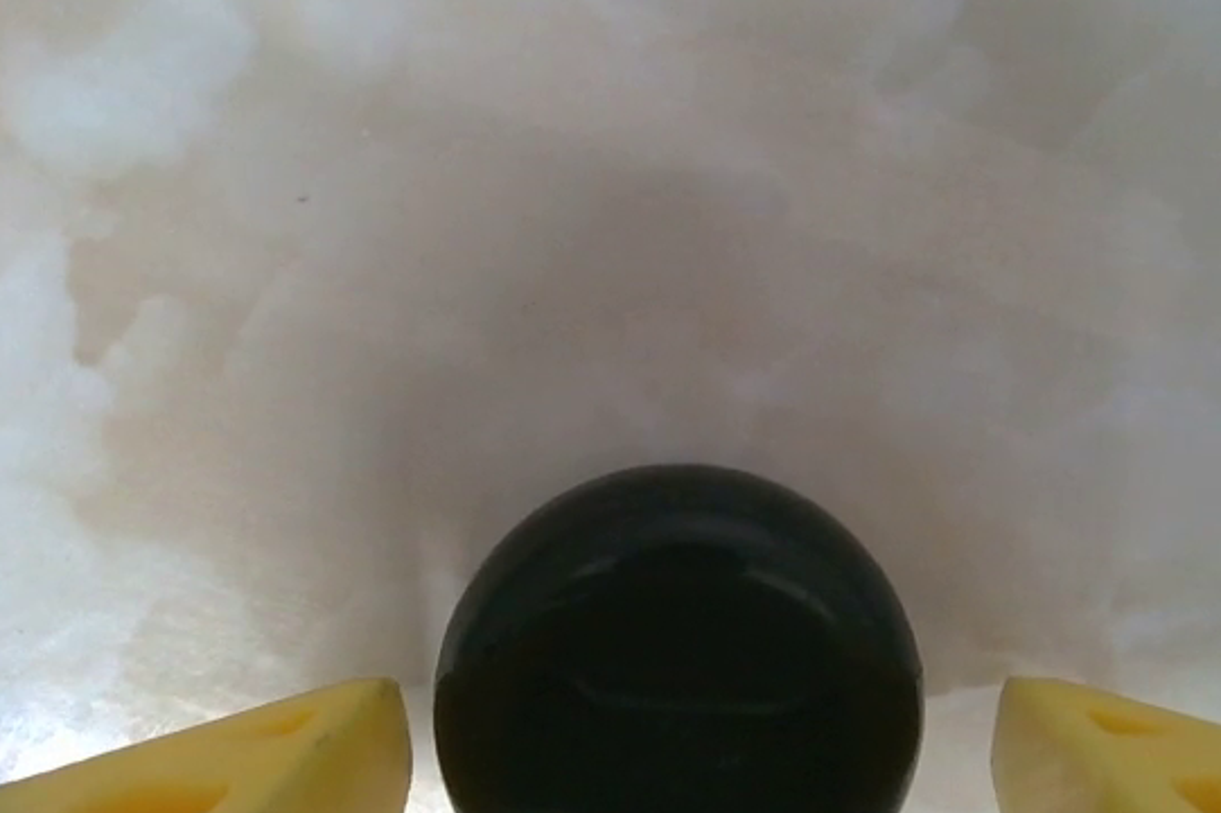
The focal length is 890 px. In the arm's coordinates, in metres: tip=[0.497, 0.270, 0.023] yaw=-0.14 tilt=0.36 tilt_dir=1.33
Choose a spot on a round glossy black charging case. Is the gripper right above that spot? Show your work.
Round glossy black charging case: at (678, 694)
Going straight down, the gripper lands at: (703, 722)
Gap right in the picture ≈ -0.002 m
Gap up in the picture ≈ 0.008 m
Picture right, in the arm's axes = (cos(yaw), sin(yaw)) = (cos(-0.14), sin(-0.14)) = (0.990, -0.140)
Picture up, in the arm's axes = (-sin(yaw), cos(yaw)) = (0.140, 0.990)
Move = gap right * picture right + gap up * picture up = -0.002 * (0.990, -0.140) + 0.008 * (0.140, 0.990) = (-0.001, 0.008) m
Target = tip + move = (0.497, 0.270) + (-0.001, 0.008) = (0.496, 0.278) m
Length of the move = sqrt((-0.001)^2 + 0.008^2) = 0.008 m
Lined up (within 0.02 m)? 0.008 < 0.02, so yes
